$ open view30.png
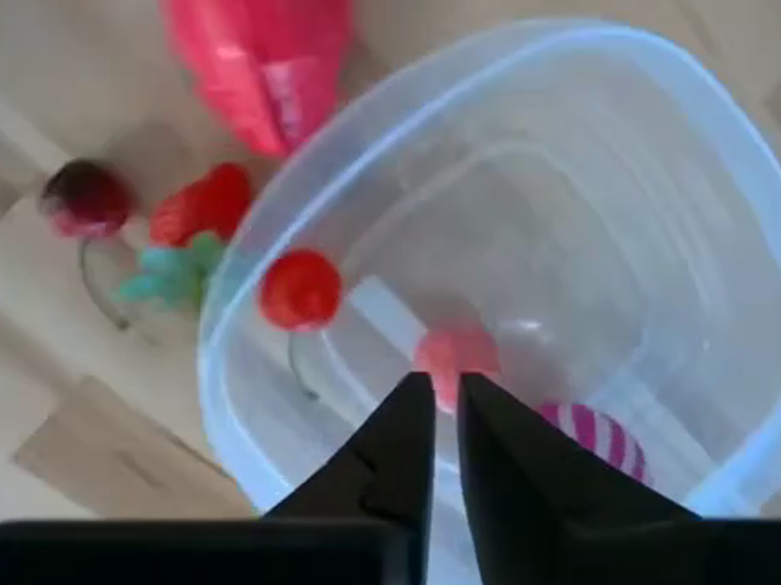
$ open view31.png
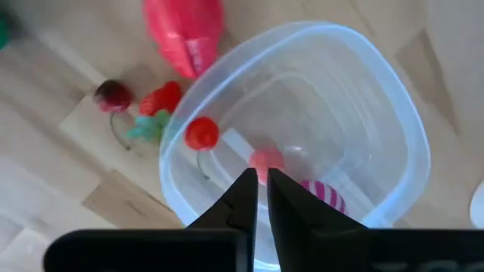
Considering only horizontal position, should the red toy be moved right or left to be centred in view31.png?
Right
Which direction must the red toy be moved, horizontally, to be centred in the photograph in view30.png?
Right
